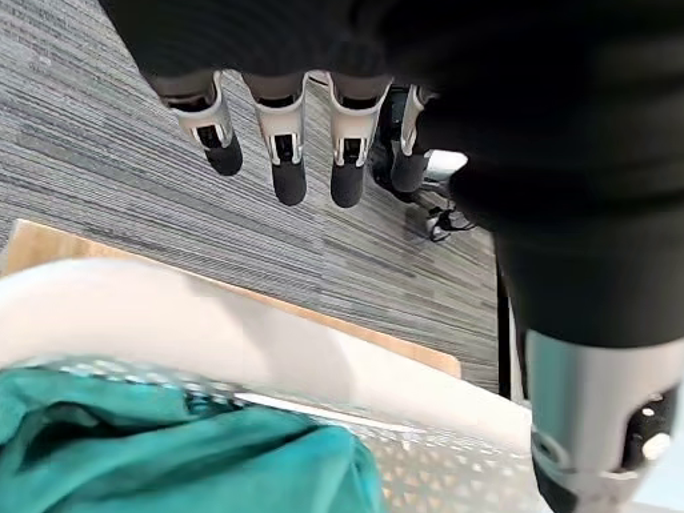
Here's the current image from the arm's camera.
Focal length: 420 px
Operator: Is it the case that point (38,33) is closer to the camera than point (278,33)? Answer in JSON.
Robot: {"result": false}
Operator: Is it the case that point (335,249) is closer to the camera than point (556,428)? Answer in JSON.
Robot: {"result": false}
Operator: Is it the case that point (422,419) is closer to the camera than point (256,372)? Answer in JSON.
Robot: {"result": false}
